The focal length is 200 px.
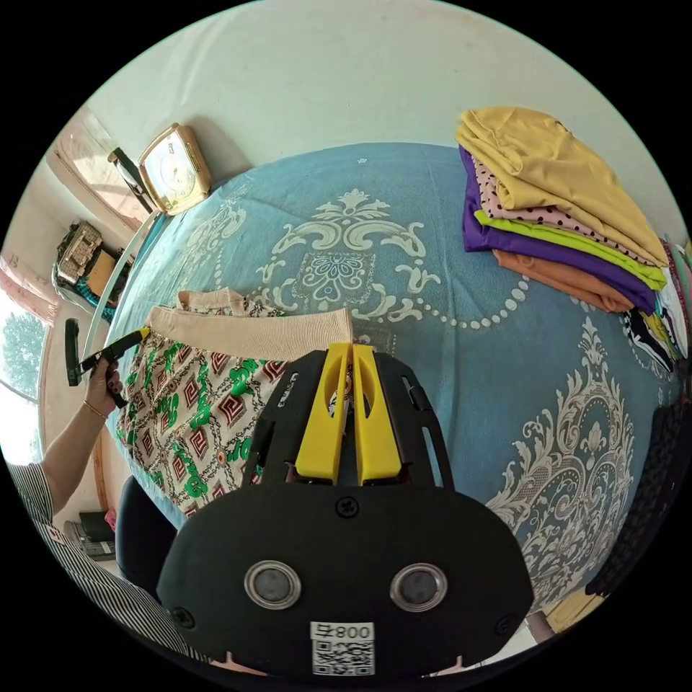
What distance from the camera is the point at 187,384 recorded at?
263 mm

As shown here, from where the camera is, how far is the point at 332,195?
31.8 cm

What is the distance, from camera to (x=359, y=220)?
28.1cm

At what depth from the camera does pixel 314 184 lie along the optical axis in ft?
1.130

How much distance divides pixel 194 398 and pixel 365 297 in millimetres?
292

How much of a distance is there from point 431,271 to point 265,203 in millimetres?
395

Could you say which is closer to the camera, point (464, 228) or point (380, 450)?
point (380, 450)

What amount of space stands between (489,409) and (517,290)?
15.6 cm

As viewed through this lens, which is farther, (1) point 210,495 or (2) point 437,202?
(2) point 437,202

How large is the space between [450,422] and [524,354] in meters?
0.117

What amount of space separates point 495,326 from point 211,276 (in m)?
0.474

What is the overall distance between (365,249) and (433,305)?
0.126m

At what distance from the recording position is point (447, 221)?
0.247m

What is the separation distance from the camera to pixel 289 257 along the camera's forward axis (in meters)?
0.291

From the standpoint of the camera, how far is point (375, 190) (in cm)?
29.7

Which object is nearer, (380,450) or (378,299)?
(380,450)

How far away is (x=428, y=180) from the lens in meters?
0.281

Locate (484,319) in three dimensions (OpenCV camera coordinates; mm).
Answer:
(158, -35, 196)

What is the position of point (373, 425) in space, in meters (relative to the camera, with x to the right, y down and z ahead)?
(0.011, 0.028, 0.073)

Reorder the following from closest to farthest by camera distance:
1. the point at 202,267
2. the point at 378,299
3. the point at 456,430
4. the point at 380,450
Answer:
1. the point at 380,450
2. the point at 456,430
3. the point at 378,299
4. the point at 202,267

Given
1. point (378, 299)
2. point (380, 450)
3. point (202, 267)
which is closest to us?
point (380, 450)

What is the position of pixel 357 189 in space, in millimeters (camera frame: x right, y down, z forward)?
(21, -300, 308)

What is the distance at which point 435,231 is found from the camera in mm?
246
